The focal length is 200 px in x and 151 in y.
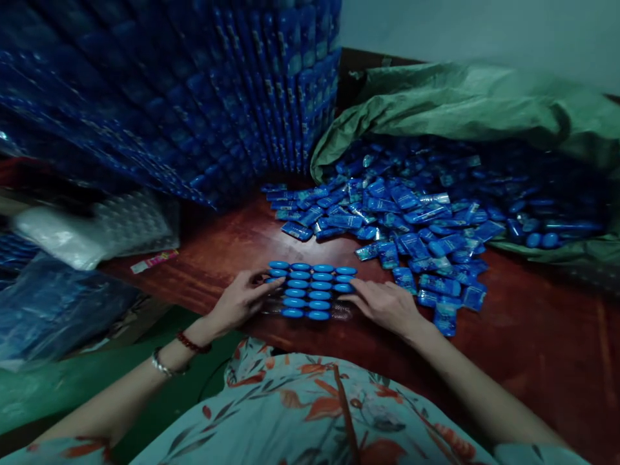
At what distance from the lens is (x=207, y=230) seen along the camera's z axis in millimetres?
481

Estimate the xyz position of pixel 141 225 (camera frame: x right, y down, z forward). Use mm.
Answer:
(-346, -18, 423)

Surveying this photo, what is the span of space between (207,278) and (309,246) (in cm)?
23.0

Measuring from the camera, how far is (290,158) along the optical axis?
19.06 inches

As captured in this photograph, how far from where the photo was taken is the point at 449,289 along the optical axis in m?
0.374

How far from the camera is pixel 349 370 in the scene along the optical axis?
28.2 centimetres

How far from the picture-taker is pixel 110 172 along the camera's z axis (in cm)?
42.3

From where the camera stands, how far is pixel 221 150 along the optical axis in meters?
0.392

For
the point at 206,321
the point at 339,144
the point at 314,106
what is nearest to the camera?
the point at 206,321

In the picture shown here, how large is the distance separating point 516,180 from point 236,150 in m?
0.573

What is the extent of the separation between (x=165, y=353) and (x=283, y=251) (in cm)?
27.4

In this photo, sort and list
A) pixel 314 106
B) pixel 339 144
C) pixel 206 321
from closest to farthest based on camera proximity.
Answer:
pixel 206 321 < pixel 314 106 < pixel 339 144

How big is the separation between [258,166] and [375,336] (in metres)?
0.552

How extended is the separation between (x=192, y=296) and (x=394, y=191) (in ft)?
1.646

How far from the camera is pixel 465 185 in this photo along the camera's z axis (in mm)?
449

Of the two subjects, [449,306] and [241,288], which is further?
[449,306]

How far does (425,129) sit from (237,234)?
0.454m

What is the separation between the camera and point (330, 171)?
0.483m

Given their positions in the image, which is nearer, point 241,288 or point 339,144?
point 241,288

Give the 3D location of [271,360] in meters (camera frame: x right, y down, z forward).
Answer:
(-0.060, 0.263, 0.317)

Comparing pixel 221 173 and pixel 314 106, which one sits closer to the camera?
pixel 314 106

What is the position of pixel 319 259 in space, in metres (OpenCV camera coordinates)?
(0.020, 0.077, 0.439)

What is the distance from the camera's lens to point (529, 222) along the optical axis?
0.398m
